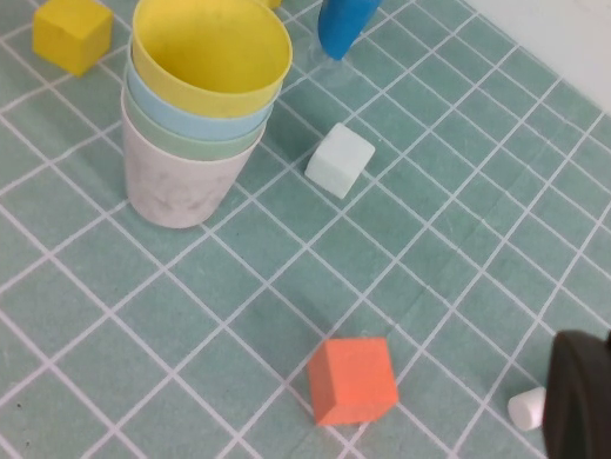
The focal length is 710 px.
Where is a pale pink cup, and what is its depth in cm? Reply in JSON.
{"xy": [173, 191], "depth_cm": 40.9}
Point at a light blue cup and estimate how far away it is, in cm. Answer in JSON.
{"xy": [194, 126], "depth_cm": 35.3}
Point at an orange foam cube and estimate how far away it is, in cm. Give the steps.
Position in the image: (353, 383)
Opposite edges: (347, 339), (358, 422)
Size in pixels = sqrt((358 - 347)^2 + (422 - 339)^2) = 84 px
True size: about 5.0 cm
Depth = focal length * true size / size in pixels = 710 * 5.0 / 84 = 42.3 cm
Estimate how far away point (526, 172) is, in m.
0.587
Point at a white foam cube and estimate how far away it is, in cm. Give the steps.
Position in the image: (342, 153)
Opposite edges: (322, 186), (356, 134)
Size in pixels = sqrt((356 - 322)^2 + (186 - 134)^2) = 62 px
True size: about 4.4 cm
Depth = focal length * true size / size in pixels = 710 * 4.4 / 62 = 50.4 cm
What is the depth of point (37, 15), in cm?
47.1
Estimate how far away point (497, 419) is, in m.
0.456
